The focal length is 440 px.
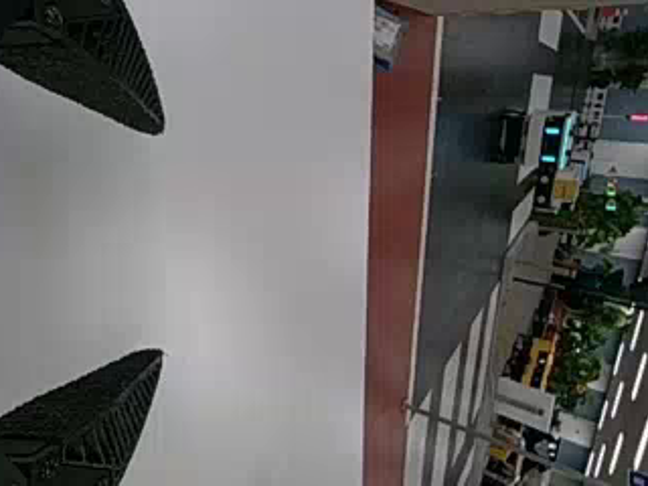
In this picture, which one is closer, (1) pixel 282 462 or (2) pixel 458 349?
(1) pixel 282 462

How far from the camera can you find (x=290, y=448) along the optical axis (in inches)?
17.69

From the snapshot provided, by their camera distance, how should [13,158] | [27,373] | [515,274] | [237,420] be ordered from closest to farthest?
[13,158] < [27,373] < [237,420] < [515,274]

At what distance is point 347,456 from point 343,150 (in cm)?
40.6

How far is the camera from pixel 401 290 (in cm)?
293.0

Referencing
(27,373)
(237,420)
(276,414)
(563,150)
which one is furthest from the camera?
(563,150)

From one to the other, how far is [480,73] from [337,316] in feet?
12.022

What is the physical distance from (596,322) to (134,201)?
10987mm

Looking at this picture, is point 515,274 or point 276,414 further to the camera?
point 515,274

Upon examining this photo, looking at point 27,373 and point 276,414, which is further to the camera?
point 276,414

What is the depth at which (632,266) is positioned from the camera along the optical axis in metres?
10.089

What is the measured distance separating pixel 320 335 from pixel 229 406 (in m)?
0.132

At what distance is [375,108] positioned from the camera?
7.107 ft

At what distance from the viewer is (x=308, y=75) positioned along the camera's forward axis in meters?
0.357

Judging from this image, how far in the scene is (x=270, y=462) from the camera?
0.422 m

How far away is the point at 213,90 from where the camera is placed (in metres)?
0.279

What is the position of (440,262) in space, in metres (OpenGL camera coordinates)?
(0.935, -0.154, -3.493)

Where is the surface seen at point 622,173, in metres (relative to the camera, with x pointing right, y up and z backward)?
(8.033, 1.881, -11.460)

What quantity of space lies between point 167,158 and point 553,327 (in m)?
10.935

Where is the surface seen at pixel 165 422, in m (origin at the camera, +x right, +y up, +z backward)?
(-0.107, -0.121, -0.297)

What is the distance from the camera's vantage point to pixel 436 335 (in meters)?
3.735

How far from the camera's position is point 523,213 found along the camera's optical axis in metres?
6.696

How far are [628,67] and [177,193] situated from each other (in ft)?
48.389
